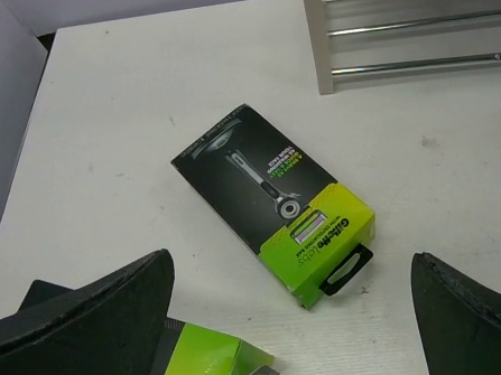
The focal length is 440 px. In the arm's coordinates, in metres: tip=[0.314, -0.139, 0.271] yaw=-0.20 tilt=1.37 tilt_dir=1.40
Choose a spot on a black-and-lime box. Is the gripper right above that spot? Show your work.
Black-and-lime box: pixel (308, 228)
Spot straight below the gripper: (343, 367)
Offset right in the image ≈ -0.024 m
Offset up in the image ≈ 0.104 m
Image right, in the arm's axes = (cos(yaw), sin(yaw)) = (cos(-0.20), sin(-0.20)) = (0.980, -0.199)
Image up, in the arm's axes = (-sin(yaw), cos(yaw)) = (0.199, 0.980)
Move = offset right × image right + offset up × image up = -0.024 × (0.980, -0.199) + 0.104 × (0.199, 0.980) = (-0.003, 0.107) m
Goal = tip + move = (0.314, -0.139) + (-0.003, 0.107) = (0.311, -0.032) m
Length of the move = √((-0.003)² + 0.107²) = 0.107 m
Lined up (within 0.02 m)? 0.107 ≥ 0.02, so no
